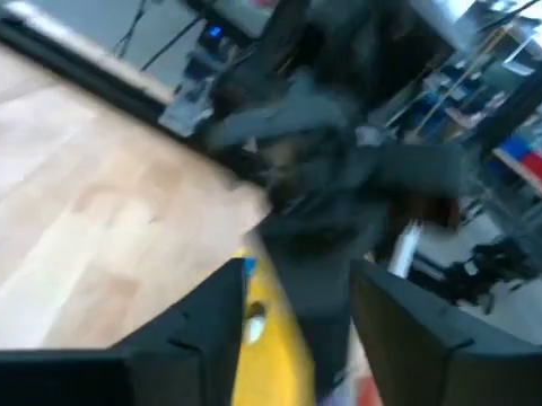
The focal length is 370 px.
[request] Please tell me the depth of pixel (188, 277) as seen from the camera. Report lengths in cm. Reply in plain English.
[reply] Looks like 38.0 cm.
[request] distance camera pixel (204, 342)
Report lengths in cm. Reply in plain English.
[reply] Somewhere near 6.1 cm.
[request] Can you tell how far pixel (8, 284) is from the camera? Report lengths in cm. Reply in plain English.
[reply] The camera is 27.1 cm from pixel (8, 284).
[request] the depth at pixel (10, 267)? Report lengths in cm. Reply in plain English.
[reply] Maybe 28.2 cm.
[request] How much extra distance from the camera does pixel (238, 168) have compared with pixel (5, 340)? Report lengths in cm. Reply in plain English.
[reply] Looks like 35.1 cm.
[request] Now find how far pixel (204, 342) is from pixel (5, 340). Report lengths in cm. Reply in plain English.
[reply] 26.1 cm
[request] I want to know how far pixel (10, 267) is from pixel (8, 284). Report lengths in cm. Reply in plain English.
[reply] roughly 1.7 cm
[request] Does the gap between the lens and pixel (412, 273) exceed 50 cm? True or false?
[reply] true
